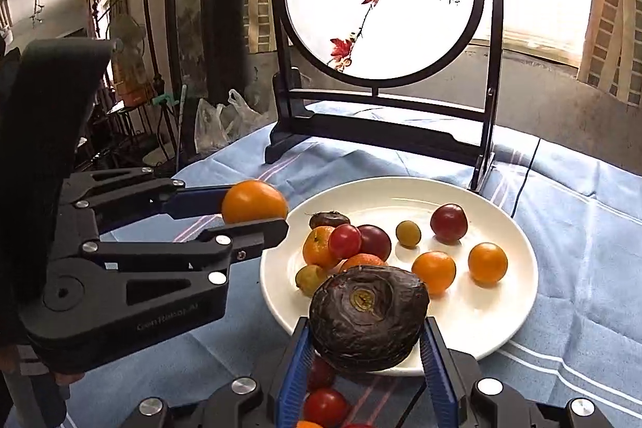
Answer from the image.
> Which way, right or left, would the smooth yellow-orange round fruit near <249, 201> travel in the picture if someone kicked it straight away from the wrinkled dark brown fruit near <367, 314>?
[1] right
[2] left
2
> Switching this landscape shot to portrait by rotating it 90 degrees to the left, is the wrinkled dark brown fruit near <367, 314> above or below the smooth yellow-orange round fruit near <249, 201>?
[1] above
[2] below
1
